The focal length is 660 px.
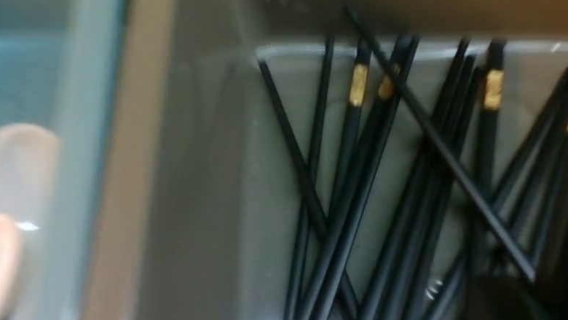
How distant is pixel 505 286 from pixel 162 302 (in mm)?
126

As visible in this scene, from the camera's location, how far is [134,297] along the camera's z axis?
7.42 inches

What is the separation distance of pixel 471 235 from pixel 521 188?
0.029 metres

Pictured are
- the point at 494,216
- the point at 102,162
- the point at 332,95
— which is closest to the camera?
the point at 102,162

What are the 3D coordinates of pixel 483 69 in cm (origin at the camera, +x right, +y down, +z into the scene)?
(8.6, -3.9, 28.3)

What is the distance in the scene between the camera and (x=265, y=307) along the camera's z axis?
25.9 centimetres

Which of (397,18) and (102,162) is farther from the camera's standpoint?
(397,18)

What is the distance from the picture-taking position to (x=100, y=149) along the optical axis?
20.1cm

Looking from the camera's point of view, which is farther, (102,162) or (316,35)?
(316,35)

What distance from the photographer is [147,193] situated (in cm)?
20.1

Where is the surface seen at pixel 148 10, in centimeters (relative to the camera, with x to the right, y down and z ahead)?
(-4.5, -4.9, 22.0)

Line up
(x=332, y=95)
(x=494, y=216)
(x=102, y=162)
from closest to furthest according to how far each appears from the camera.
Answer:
(x=102, y=162)
(x=494, y=216)
(x=332, y=95)

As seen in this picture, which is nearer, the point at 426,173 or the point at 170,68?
the point at 170,68

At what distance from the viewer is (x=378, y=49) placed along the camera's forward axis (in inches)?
11.30

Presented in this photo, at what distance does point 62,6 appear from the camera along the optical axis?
0.305 metres

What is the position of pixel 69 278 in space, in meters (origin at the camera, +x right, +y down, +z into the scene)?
(-0.060, 0.033, 0.188)

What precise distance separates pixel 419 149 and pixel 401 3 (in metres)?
0.064

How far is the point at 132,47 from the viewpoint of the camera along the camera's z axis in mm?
213

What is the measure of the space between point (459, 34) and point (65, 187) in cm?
18.2

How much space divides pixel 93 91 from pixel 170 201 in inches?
1.64

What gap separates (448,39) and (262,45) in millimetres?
83

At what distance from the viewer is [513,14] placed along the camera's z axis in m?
0.281

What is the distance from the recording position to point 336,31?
296mm
